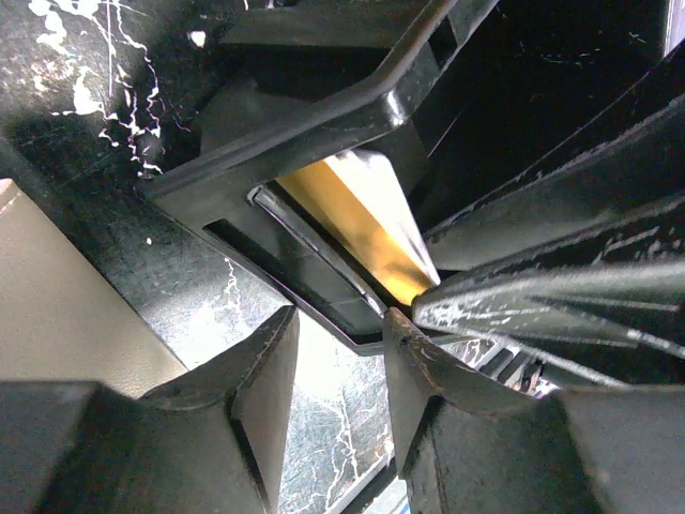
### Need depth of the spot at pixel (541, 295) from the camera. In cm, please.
~10.6 cm

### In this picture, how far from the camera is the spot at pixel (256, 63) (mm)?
~119 mm

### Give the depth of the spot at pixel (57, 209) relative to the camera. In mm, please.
~113 mm

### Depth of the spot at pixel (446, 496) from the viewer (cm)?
~6.6 cm

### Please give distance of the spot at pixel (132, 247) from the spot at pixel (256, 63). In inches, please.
~2.7 in

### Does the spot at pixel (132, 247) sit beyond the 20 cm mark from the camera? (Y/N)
N

